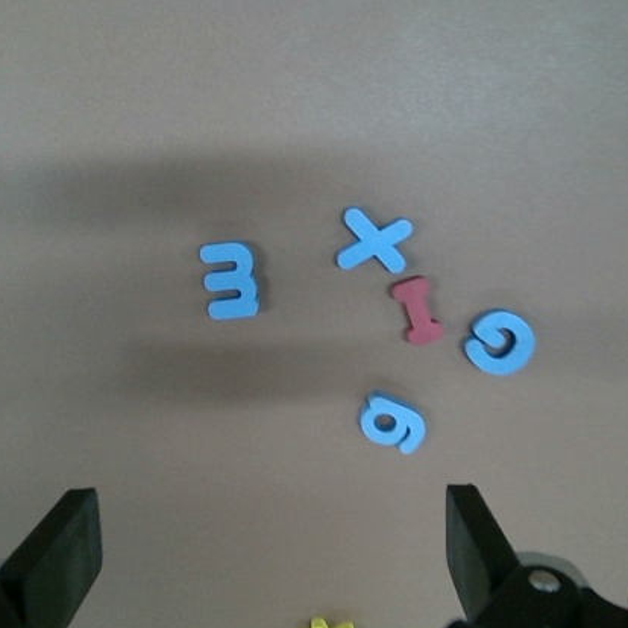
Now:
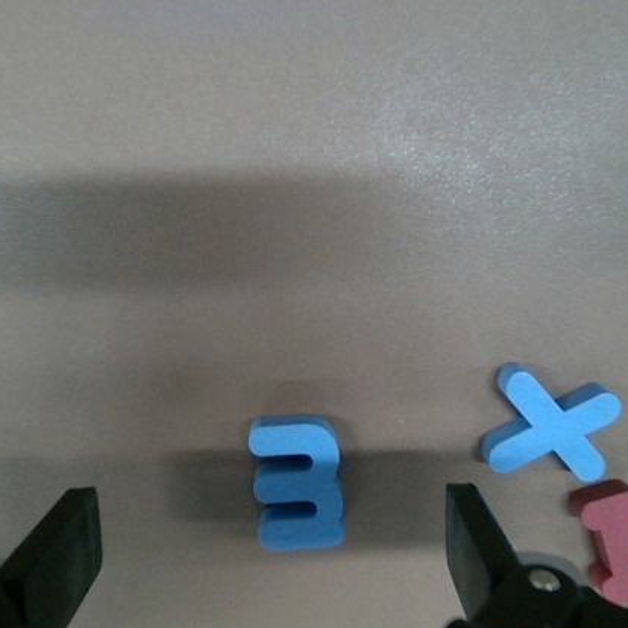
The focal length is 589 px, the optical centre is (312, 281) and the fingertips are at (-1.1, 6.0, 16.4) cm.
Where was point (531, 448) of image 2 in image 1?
[362, 254]
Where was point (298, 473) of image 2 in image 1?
[229, 272]
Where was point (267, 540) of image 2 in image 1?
[214, 314]
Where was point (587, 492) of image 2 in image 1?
[398, 282]
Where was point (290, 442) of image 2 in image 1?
[224, 253]
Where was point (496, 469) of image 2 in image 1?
[343, 267]
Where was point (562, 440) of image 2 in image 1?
[379, 248]
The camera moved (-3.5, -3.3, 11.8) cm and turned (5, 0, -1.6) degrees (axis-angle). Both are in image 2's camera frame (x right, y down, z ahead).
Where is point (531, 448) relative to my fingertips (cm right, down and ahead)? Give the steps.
Match in image 1: (362, 254)
Lens distortion: small
Corrected for the turn = (362, 254) rotated by (-5, 0, 1.6) degrees = (362, 307)
Disparity in x = 362 - 531 = -169 px
Pixels from centre = 362 - 312 = 50 px
Depth = (focal length * move right - pixels from centre * move ahead) / disparity = (589 * (-3.5) - 50 * 11.8) / (-169) = (-2061.5 - 590) / (-169) = -2651.5 / (-169) = 15.7 cm
Right of the camera = (x - centre x) * depth / focal length = (531 - 312) * 15.7 / 589 = 5.8 cm
Down from the camera = (y - centre y) * depth / focal length = (448 - 281) * 15.7 / 589 = 4.5 cm
Offset = (right, down, depth) - fingertips = (5.8, 4.5, 15.7) - (-1.1, 6.0, 16.4) = (6.9, -1.5, -0.7) cm
If I closed now, would that point be between the fingertips? no
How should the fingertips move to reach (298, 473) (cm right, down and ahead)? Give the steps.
Match in image 1: (229, 272)
Lens distortion: small
Corrected for the turn = (229, 272) rotated by (-5, 0, 1.6) degrees = (228, 321)
Disparity in y = 321 - 473 = -152 px
Pixels from centre = 321 - 281 = 40 px
Depth = (focal length * move down - pixels from centre * move ahead) / disparity = (589 * (-3.3) - 40 * 11.8) / (-152) = (-1943.7 - 472) / (-152) = -2415.7 / (-152) = 15.9 cm
Right of the camera = (x - centre x) * depth / focal length = (298 - 312) * 15.9 / 589 = -0.4 cm
Down from the camera = (y - centre y) * depth / focal length = (473 - 281) * 15.9 / 589 = 5.2 cm
Offset = (right, down, depth) - fingertips = (-0.4, 5.2, 15.9) - (-1.1, 6.0, 16.4) = (0.7, -0.8, -0.5) cm
If I closed now, would that point be between the fingertips? yes
